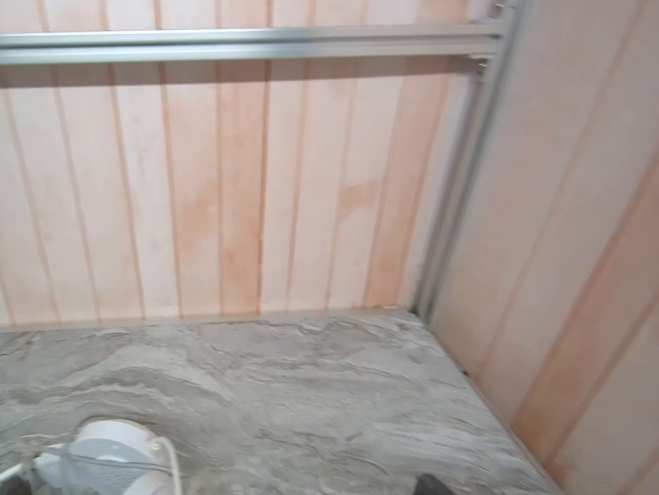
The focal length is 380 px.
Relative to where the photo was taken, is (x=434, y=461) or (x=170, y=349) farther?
(x=170, y=349)

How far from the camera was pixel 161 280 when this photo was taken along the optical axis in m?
0.583

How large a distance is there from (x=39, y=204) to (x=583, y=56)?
2.222 feet

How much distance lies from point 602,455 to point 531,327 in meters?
0.137

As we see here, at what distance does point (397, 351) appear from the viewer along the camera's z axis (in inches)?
23.70

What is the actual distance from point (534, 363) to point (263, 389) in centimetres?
33.2

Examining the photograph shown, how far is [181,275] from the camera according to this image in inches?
23.31

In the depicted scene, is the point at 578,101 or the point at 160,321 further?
the point at 160,321

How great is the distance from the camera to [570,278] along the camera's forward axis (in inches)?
20.21

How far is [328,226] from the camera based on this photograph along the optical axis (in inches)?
25.12

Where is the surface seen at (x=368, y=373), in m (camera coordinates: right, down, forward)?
(0.047, 0.162, 0.550)

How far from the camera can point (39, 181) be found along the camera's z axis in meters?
0.470

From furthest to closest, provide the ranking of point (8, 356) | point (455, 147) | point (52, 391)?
point (455, 147), point (8, 356), point (52, 391)

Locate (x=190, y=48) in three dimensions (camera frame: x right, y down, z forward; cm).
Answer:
(-16.2, -21.8, 43.7)

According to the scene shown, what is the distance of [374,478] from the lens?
0.417m

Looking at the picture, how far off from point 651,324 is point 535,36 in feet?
1.035

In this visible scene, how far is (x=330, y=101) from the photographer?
56.3cm

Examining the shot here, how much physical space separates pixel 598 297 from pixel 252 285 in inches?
16.56

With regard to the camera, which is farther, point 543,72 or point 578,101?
point 543,72

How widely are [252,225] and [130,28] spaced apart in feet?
0.972

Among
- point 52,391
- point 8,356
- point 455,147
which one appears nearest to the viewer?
point 52,391

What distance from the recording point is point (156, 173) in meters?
0.522

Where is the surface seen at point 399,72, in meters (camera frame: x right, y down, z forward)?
(0.083, -0.216, 0.577)
